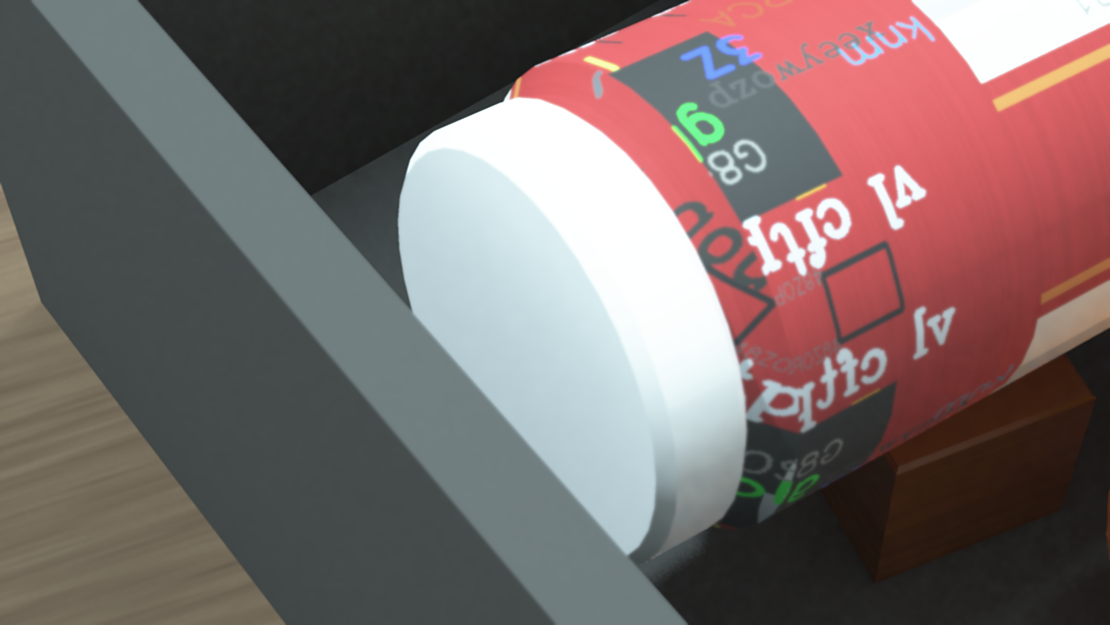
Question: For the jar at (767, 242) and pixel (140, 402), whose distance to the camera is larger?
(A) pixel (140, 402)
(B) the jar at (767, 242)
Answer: (A)

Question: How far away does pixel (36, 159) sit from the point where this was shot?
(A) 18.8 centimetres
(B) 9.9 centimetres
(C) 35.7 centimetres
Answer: (C)

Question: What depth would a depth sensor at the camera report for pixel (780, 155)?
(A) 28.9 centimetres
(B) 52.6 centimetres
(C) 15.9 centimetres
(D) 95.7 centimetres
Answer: (A)

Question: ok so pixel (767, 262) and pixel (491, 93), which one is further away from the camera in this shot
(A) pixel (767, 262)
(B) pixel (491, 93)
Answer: (B)

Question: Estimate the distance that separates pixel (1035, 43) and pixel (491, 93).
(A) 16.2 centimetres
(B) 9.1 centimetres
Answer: (A)

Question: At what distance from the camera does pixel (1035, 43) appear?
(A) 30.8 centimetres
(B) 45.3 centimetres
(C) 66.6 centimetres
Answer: (A)

